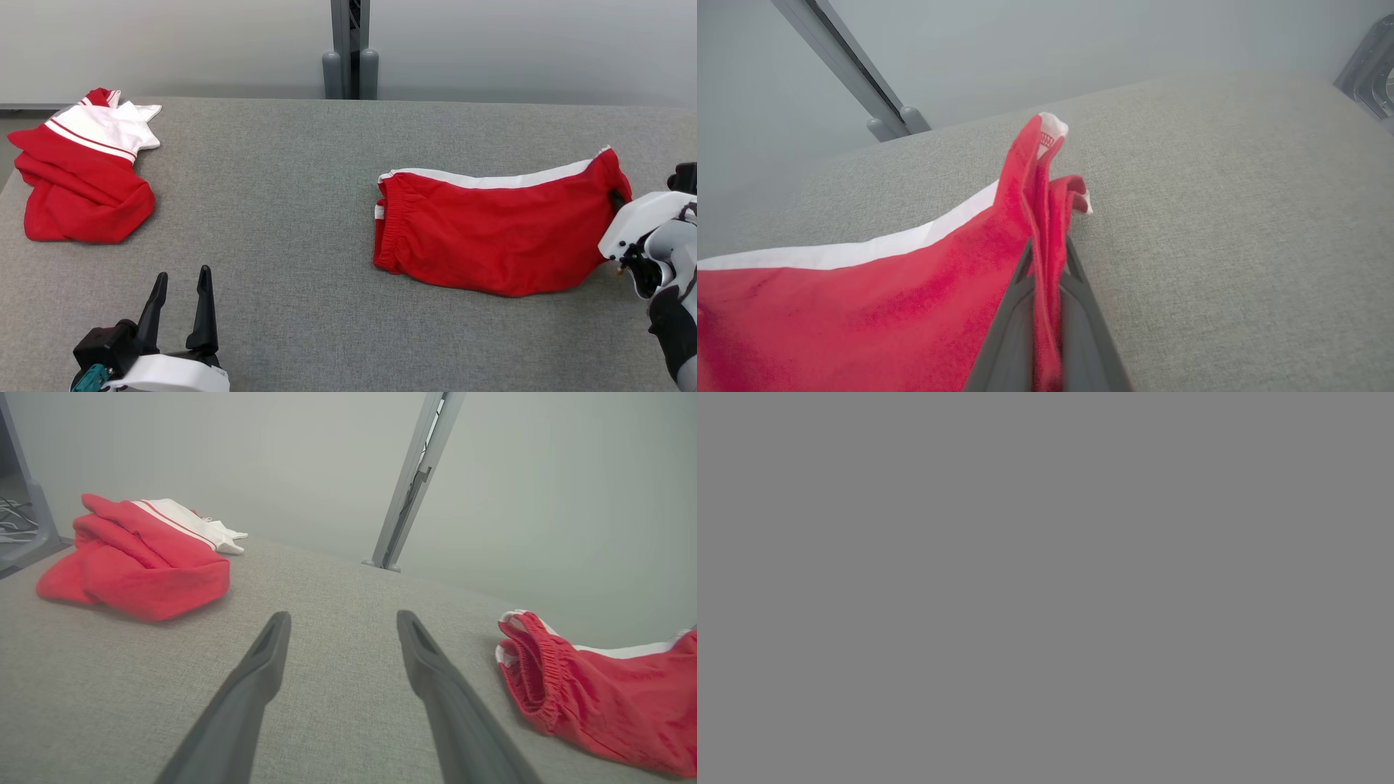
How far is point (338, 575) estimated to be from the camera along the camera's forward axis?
1.222 ft

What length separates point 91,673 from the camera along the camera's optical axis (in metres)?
0.181

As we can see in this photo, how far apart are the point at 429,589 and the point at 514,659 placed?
16.4 cm

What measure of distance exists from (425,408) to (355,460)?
17.1 cm

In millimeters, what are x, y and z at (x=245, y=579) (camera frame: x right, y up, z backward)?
(-118, 2, -311)

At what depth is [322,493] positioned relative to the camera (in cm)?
63.2

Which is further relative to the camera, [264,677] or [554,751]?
[554,751]

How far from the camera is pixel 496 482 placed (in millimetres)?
604

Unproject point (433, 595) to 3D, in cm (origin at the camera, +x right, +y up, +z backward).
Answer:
(12.7, -2.0, -39.7)

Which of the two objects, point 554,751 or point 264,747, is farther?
point 554,751

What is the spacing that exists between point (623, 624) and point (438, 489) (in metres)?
0.735

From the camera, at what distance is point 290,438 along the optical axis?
569mm

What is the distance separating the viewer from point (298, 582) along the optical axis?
331mm

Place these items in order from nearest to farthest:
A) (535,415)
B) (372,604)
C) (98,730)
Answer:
(98,730), (372,604), (535,415)

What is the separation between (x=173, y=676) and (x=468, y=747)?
0.687 feet

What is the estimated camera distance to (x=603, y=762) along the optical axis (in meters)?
0.213

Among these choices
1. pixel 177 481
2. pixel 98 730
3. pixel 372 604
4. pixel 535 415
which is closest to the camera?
pixel 98 730

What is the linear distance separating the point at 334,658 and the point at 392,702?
62mm

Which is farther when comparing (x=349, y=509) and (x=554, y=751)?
(x=349, y=509)

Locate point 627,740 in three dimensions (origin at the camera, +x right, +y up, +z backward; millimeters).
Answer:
(232, -132, -206)

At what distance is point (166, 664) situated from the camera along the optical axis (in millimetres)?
201

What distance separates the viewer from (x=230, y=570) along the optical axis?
0.323 meters

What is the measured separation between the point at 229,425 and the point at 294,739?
0.618 m
